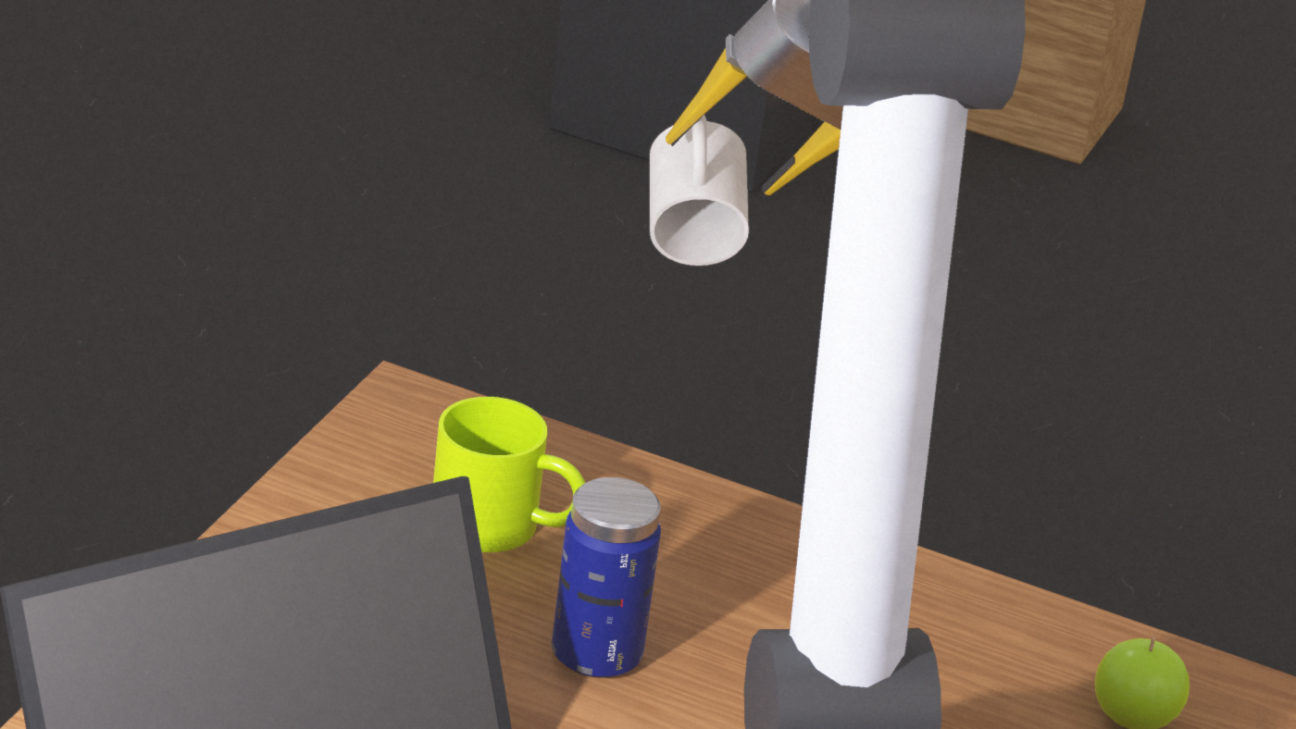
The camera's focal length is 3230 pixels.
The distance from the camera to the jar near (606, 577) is 207 cm.
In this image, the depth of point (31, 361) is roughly 364 cm.
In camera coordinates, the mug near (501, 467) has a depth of 219 cm.
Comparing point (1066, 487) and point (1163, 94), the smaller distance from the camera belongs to point (1066, 487).
